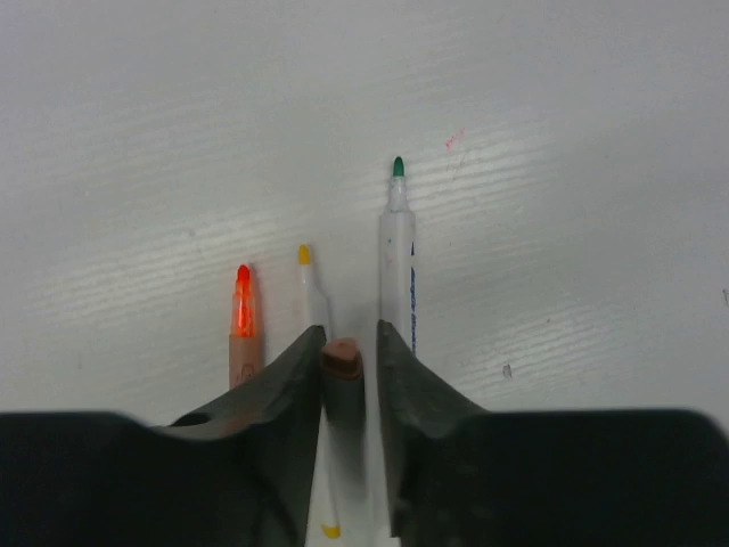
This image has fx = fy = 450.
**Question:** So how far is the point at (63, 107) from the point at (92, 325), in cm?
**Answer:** Approximately 8.1 cm.

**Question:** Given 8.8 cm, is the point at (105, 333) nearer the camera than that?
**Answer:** no

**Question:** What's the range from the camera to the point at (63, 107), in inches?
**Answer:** I'd say 6.4 in.

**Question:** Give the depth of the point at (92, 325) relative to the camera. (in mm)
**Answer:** About 171 mm from the camera.

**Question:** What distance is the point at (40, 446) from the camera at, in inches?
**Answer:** About 1.3 in.

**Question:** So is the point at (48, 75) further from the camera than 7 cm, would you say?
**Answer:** yes

